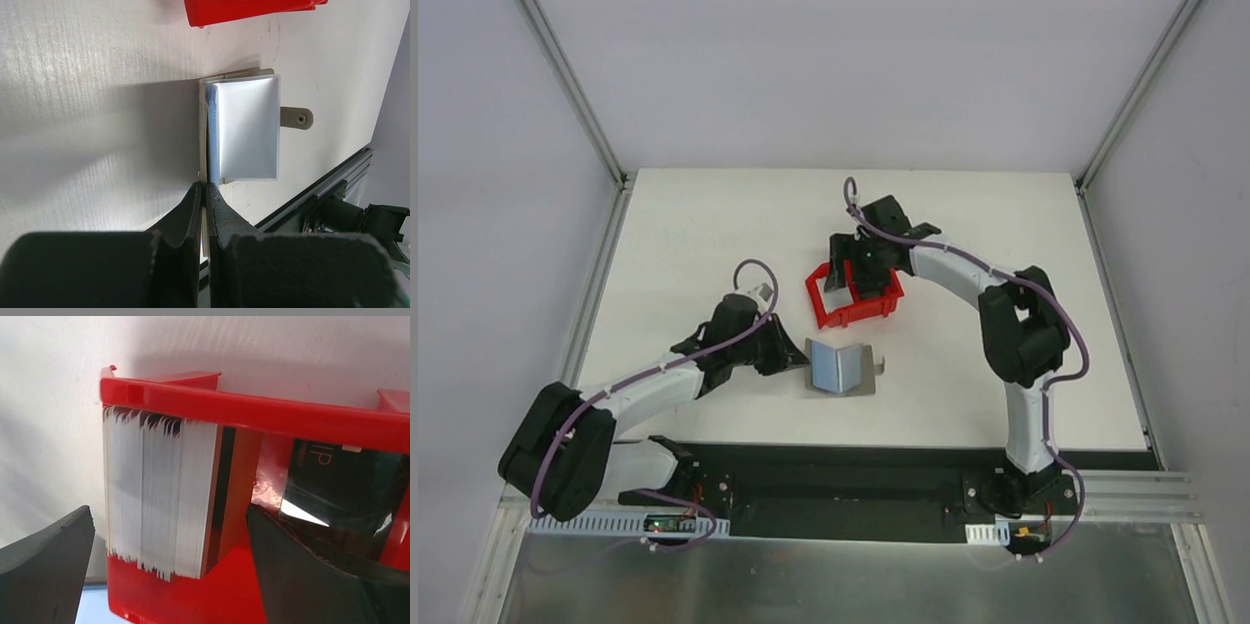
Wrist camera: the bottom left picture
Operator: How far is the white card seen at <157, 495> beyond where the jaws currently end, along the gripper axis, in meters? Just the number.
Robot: 0.007
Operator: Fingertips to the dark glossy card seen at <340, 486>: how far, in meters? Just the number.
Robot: 0.079
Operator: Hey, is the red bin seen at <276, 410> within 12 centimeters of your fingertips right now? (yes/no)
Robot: Yes.
